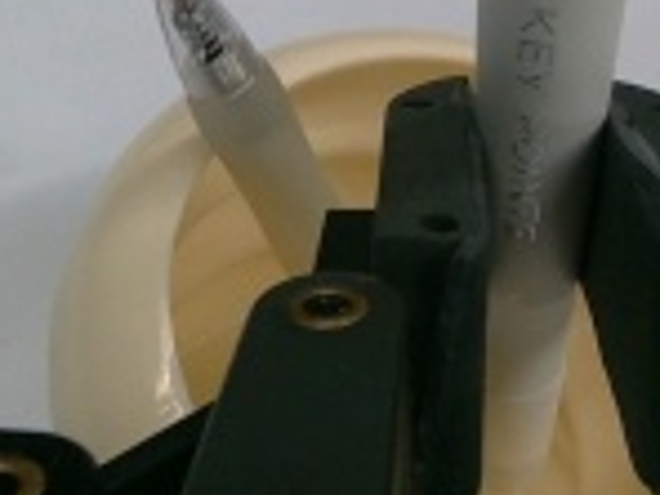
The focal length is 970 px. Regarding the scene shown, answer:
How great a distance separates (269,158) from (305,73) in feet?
0.067

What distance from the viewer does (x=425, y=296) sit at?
79 millimetres

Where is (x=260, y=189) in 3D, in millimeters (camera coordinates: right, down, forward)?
(-8, -8, 127)

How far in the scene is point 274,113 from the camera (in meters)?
0.121

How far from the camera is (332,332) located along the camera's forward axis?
0.073 m

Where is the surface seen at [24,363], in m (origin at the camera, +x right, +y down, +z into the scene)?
(-0.062, 0.023, 0.212)

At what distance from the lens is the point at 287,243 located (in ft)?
0.403

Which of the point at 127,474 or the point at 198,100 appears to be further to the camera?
the point at 198,100

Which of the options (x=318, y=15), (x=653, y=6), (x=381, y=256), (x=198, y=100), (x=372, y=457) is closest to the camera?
(x=372, y=457)

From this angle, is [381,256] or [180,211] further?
[180,211]

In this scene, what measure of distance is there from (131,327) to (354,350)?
0.172 ft

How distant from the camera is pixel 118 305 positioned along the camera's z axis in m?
0.119

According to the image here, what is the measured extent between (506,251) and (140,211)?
0.154ft

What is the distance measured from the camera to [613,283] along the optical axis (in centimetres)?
9.3

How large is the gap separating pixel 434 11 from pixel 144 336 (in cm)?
19.1

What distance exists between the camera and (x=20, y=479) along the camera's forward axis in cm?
6.6

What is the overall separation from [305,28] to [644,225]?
19.8 cm

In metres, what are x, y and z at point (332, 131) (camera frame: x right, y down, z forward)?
(0.001, -0.019, 0.155)

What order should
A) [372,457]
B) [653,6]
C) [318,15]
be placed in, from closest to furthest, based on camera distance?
[372,457], [318,15], [653,6]

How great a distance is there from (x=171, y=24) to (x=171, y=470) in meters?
0.059

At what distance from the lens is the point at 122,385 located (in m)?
0.115

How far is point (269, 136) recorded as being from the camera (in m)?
0.122

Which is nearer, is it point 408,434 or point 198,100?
point 408,434
